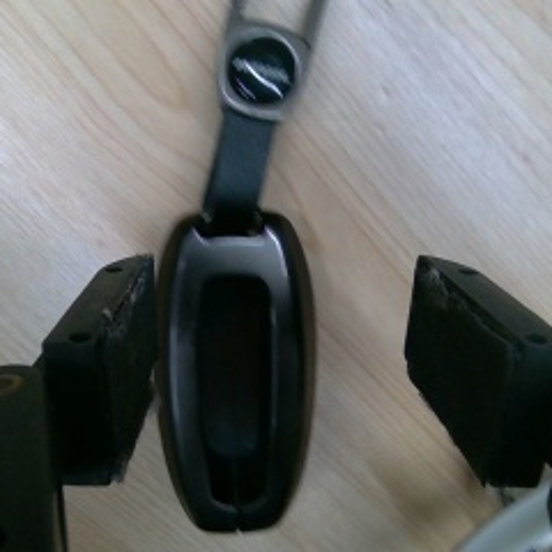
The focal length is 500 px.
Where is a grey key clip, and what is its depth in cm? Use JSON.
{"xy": [265, 56], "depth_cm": 10.9}
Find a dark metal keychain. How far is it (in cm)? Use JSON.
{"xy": [235, 376], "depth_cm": 12.1}
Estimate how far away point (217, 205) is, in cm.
11.3
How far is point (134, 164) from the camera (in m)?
0.126
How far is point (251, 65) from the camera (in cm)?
10.9
